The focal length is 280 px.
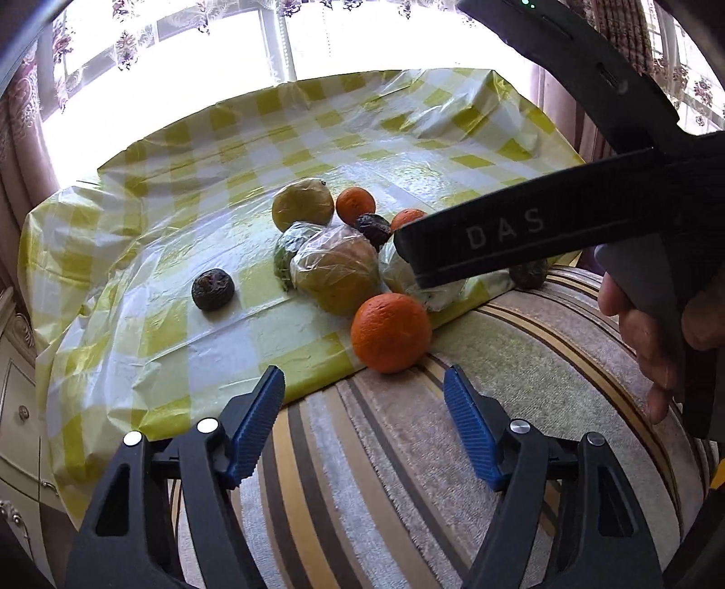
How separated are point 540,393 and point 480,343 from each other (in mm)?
52

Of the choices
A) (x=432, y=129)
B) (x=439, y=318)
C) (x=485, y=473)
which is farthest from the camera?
(x=432, y=129)

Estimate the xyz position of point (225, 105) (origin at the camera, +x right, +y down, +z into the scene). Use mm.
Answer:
(-315, -444, 464)

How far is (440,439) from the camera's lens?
110 millimetres

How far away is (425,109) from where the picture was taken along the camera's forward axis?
19.31 inches

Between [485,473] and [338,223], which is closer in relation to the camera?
[485,473]

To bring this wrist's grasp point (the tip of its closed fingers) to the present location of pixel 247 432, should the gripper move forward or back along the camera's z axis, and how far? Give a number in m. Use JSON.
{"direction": "back", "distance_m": 0.056}

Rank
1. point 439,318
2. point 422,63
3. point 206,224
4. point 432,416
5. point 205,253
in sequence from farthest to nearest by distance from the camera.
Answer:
point 422,63 > point 206,224 > point 205,253 > point 439,318 > point 432,416

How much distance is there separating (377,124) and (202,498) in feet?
2.127

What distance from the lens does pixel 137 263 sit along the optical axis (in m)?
0.296

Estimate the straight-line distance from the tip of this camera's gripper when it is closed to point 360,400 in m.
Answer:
0.025

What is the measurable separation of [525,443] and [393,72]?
826 millimetres

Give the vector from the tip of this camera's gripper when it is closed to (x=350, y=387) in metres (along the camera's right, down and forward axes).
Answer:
(-0.008, 0.016, 0.026)

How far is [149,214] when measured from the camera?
40.4 centimetres

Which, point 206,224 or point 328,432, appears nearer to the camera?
point 328,432

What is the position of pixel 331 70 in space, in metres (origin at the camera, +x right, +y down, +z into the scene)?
(-0.085, -0.611, 0.552)

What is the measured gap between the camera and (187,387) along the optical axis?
163 millimetres

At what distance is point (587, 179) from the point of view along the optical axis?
1.84 inches

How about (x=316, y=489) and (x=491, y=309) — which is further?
(x=491, y=309)

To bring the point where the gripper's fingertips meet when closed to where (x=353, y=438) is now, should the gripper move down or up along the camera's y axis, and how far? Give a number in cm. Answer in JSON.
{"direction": "down", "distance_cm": 3.3}

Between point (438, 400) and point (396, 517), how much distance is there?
0.062 m

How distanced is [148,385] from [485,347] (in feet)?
0.793

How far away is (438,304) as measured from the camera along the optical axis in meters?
0.170

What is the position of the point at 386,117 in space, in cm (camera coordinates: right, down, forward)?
(5.0, -40.9, 52.5)

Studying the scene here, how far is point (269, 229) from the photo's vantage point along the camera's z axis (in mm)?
294

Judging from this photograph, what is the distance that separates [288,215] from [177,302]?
0.137 metres

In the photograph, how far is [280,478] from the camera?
112 millimetres
